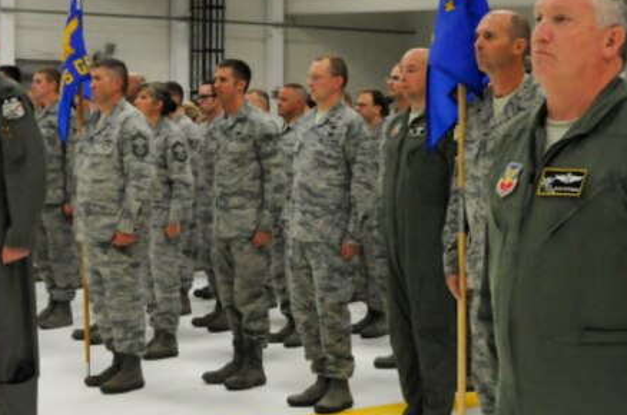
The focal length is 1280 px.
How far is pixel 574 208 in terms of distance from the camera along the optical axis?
2.32 metres

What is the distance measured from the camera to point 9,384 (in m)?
5.15

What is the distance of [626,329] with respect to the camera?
7.64 ft

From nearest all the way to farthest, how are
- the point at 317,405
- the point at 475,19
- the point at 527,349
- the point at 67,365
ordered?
the point at 527,349, the point at 475,19, the point at 317,405, the point at 67,365

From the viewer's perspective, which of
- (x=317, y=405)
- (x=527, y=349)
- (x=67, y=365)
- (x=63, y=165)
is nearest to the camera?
(x=527, y=349)

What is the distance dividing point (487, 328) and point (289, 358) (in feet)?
15.4

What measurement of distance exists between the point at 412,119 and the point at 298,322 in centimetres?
141

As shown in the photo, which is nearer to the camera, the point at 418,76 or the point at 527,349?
the point at 527,349

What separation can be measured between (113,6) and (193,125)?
37.4 ft

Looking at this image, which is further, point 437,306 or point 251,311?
point 251,311

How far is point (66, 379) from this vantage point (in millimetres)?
7131

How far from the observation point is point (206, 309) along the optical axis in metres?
9.77

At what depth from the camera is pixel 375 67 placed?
895 inches

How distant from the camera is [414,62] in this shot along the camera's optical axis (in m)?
5.57

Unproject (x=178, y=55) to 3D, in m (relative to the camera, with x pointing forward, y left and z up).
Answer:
(21.29, 2.22, 2.51)

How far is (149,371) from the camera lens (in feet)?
24.1

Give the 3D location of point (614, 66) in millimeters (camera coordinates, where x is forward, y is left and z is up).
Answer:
(2439, -582, 273)

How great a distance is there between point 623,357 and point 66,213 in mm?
7174

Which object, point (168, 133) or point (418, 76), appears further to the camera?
point (168, 133)

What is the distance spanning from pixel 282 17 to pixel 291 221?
51.4ft

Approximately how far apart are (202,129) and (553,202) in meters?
7.69

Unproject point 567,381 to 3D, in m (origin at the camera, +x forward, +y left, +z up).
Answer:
(2.33, -0.47, -0.32)

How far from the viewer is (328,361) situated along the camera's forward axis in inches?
247
